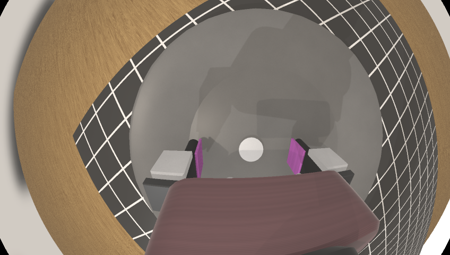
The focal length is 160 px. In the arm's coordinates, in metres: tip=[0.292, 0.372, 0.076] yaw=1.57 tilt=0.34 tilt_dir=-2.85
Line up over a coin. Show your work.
Coin: at (251, 149)
Going straight down, the gripper lands at: (247, 150)
Offset right in the image ≈ 0.004 m
Offset up in the image ≈ 0.001 m
Image right, in the arm's axes = (cos(yaw), sin(yaw)) = (cos(1.57), sin(1.57)) = (0.001, 1.000)
Image up, in the arm's axes = (-sin(yaw), cos(yaw)) = (-1.000, 0.001)
Move = offset right · image right + offset up · image up = 0.004 · (0.001, 1.000) + 0.001 · (-1.000, 0.001) = (-0.001, 0.004) m
Target = tip + move = (0.292, 0.372) + (-0.001, 0.004) = (0.291, 0.376) m
Length of the move = √((-0.001)² + 0.004²) = 0.004 m
Already lined up (within 0.02 m)? 0.004 < 0.02, so yes
